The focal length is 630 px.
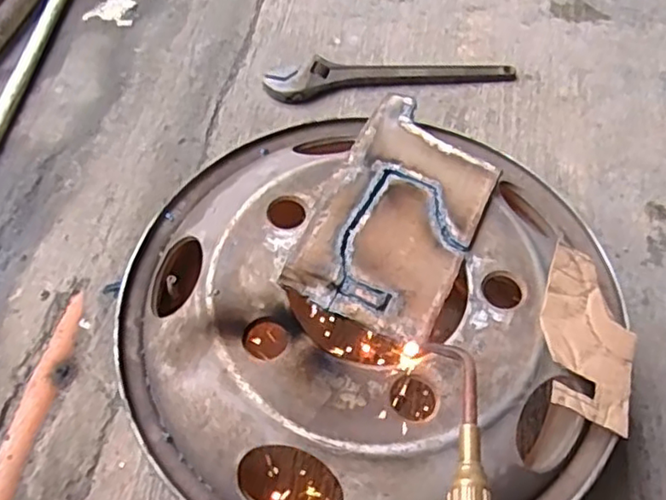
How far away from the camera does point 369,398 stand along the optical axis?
463 mm

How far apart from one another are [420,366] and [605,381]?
5.85 inches

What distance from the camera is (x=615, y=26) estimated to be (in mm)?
1074

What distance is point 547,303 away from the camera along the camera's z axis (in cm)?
50.9

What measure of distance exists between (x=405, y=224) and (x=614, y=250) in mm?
402

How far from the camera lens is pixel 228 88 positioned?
0.949 m

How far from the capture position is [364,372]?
0.475 m

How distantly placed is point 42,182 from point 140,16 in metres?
0.363

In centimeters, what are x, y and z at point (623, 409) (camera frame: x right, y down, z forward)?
(22.8, 12.5, 48.4)

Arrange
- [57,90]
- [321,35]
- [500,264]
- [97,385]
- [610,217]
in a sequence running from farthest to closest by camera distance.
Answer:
[321,35]
[57,90]
[610,217]
[97,385]
[500,264]

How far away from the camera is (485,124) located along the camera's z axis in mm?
924

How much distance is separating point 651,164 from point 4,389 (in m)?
0.869

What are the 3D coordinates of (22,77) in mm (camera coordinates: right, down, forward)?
(-448, -250, 928)

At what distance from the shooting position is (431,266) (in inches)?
20.41

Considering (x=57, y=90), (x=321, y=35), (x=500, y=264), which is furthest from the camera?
(x=321, y=35)

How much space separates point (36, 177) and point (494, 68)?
0.690 metres

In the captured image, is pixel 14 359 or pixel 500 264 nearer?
pixel 500 264

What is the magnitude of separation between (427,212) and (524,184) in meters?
0.141

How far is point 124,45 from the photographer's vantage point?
0.996 meters

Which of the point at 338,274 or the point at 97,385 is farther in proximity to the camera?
the point at 97,385

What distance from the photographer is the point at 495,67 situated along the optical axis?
0.994 m

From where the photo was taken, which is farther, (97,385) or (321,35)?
(321,35)

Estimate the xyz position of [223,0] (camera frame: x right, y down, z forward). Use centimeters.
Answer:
(-18.1, -41.5, 105.5)
